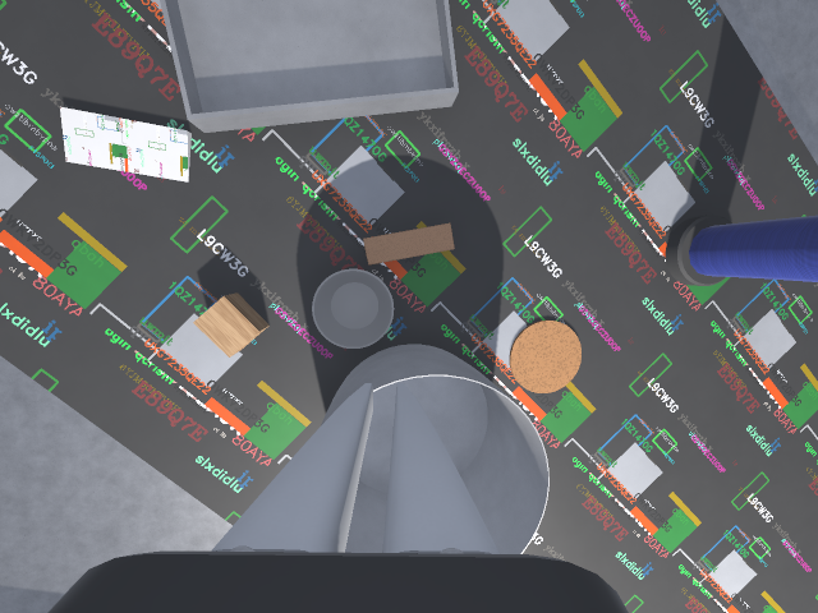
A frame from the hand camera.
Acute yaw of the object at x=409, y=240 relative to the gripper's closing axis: 11°
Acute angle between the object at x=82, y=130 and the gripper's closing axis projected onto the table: 8°
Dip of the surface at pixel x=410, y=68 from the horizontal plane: 0°
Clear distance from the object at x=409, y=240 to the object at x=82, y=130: 19.5 cm
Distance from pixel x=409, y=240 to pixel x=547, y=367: 24.3 cm
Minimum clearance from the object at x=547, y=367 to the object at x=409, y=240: 13.9 cm
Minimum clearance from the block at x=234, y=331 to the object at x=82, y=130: 12.7 cm
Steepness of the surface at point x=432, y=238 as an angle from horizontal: 0°
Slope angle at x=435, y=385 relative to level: 0°
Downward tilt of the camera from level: 80°
